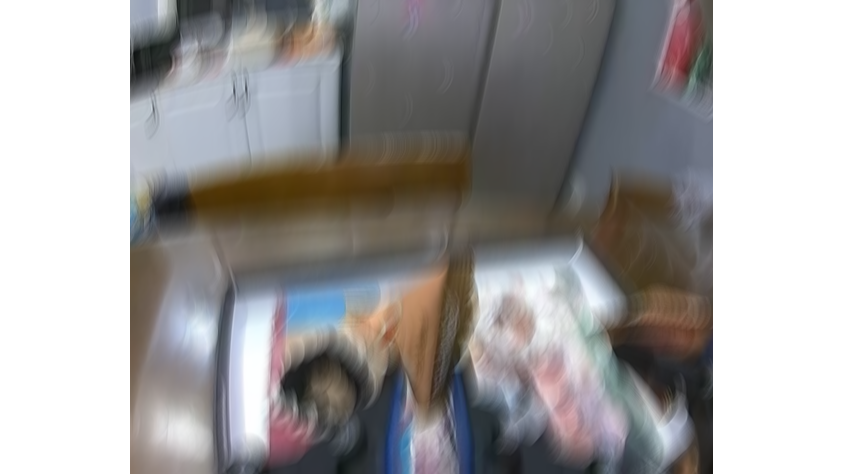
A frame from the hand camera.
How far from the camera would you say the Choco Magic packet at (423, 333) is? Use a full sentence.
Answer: The picture puts the Choco Magic packet at (423, 333) at a depth of 10.0 centimetres.
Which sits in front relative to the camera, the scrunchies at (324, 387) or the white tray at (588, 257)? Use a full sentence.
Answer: Of the scrunchies at (324, 387) and the white tray at (588, 257), the camera is closer to the scrunchies.
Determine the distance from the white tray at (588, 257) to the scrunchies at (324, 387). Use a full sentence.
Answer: The scrunchies at (324, 387) lie at a distance from the white tray at (588, 257) of about 25.3 centimetres.
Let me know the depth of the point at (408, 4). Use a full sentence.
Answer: The camera's distance to the point at (408, 4) comes out to 81.6 centimetres.
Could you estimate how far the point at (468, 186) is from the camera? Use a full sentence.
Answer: By my estimate, the point at (468, 186) is 45.7 centimetres from the camera.
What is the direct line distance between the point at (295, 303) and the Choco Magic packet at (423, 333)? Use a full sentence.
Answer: From the point at (295, 303) to the Choco Magic packet at (423, 333) it is 16.1 centimetres.
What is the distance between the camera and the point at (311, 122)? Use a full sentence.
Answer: The point at (311, 122) lies at roughly 138.7 centimetres from the camera.
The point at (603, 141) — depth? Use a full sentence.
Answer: The point at (603, 141) sits 112.4 centimetres from the camera.
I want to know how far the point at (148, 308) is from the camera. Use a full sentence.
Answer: The estimated depth of the point at (148, 308) from the camera is 21.9 centimetres.
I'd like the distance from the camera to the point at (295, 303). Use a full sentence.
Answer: The camera sees the point at (295, 303) at a depth of 22.9 centimetres.
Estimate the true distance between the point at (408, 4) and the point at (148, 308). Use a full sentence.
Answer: Measured in 3D, the distance from the point at (408, 4) to the point at (148, 308) is 99.4 centimetres.
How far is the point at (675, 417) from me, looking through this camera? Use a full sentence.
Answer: Measured from the camera, the point at (675, 417) is 16.6 centimetres away.
